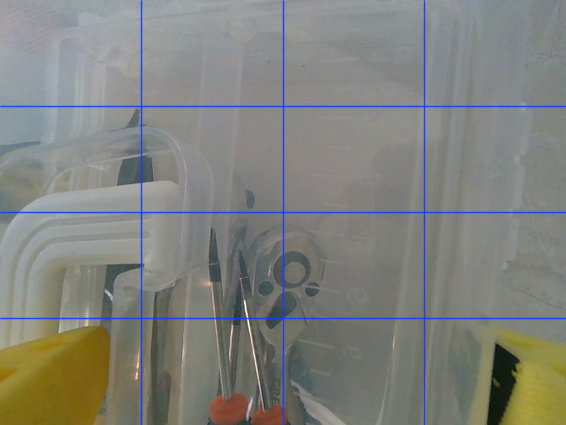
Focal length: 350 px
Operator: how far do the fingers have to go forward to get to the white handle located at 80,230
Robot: 1.1 cm.
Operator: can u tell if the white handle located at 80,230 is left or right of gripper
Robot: Left.
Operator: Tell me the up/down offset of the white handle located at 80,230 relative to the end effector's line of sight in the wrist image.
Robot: Up: 2.8 cm.
